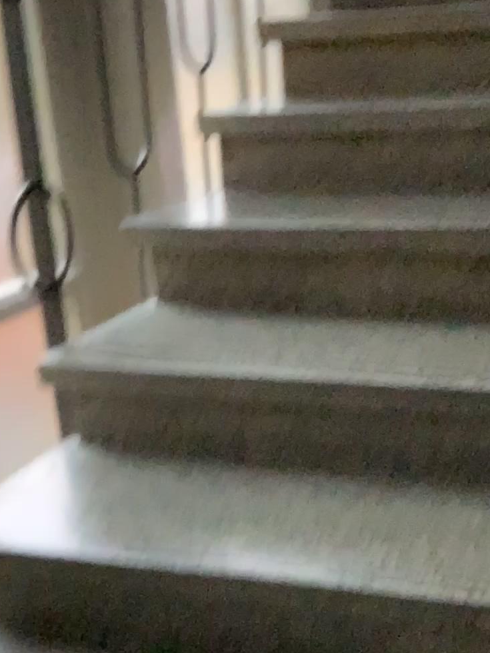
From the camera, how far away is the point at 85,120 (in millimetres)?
2534

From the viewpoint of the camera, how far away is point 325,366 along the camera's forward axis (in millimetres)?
1607

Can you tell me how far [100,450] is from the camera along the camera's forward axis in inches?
69.0

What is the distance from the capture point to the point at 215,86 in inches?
119

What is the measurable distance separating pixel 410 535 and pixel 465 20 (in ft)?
4.24

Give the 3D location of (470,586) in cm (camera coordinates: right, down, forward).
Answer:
(27, 31, 124)

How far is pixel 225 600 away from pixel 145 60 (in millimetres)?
1536

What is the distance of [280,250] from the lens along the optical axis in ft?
6.18

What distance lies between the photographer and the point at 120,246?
2598 mm

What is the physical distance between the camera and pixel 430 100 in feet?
6.69

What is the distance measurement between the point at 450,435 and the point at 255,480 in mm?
294

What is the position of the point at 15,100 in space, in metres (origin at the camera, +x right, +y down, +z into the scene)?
(-0.53, -0.52, 2.57)

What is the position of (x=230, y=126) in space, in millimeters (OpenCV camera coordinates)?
(-28, -399, 2195)

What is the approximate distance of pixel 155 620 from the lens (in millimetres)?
1443

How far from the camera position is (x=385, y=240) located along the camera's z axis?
180cm
